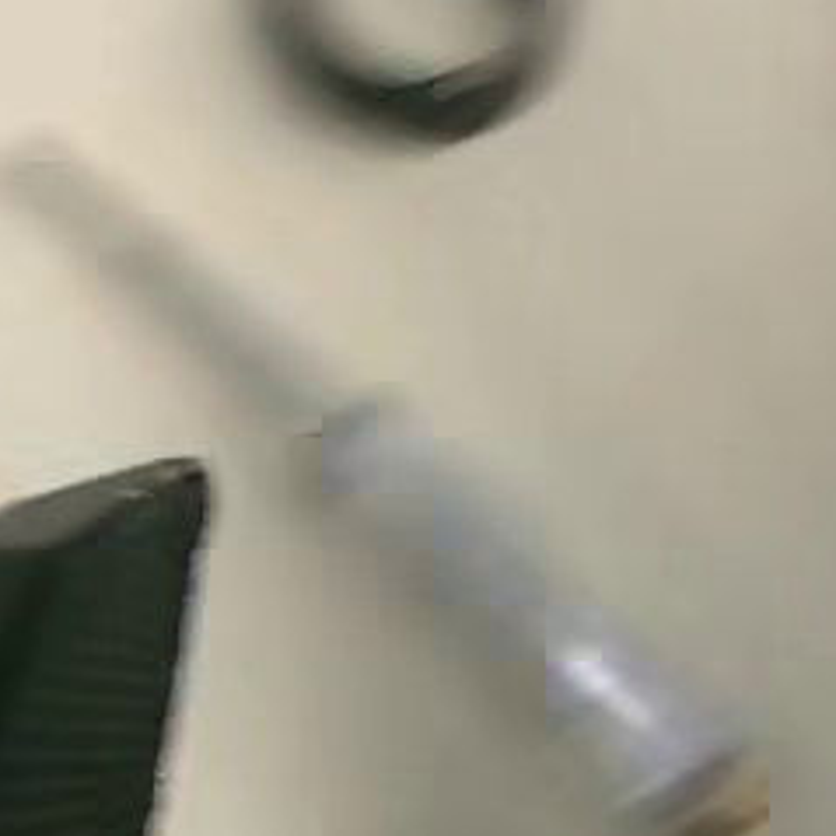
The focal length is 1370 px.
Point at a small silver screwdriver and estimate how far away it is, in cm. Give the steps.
Location: (680, 767)
Endpoints: (54, 149), (739, 834)
Apparent span = √((739 - 54)² + (834 - 149)²) = 969 px
Physical span ≈ 12.4 cm
Depth = focal length × physical span / apparent span = 1370 × 12.4 / 969 = 17.5 cm
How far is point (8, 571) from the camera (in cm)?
7.2
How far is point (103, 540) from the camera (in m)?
0.081
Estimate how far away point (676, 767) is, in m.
0.165
